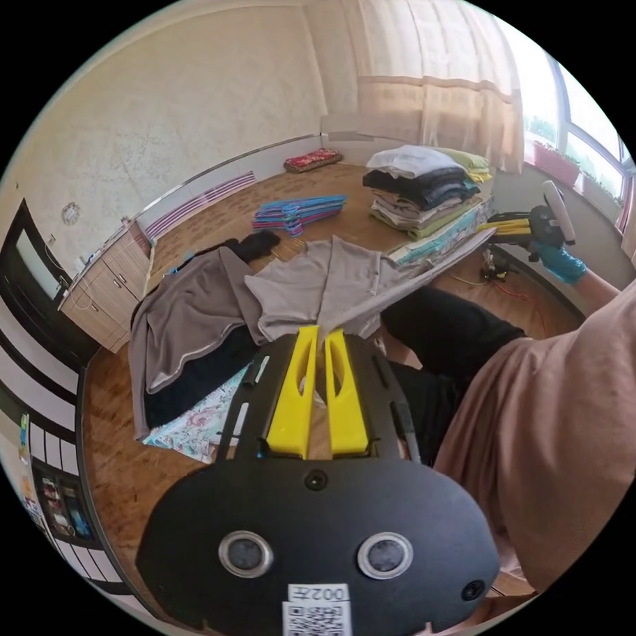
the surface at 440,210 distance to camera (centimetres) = 77.1
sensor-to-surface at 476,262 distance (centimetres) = 145.0
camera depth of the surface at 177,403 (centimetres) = 50.2
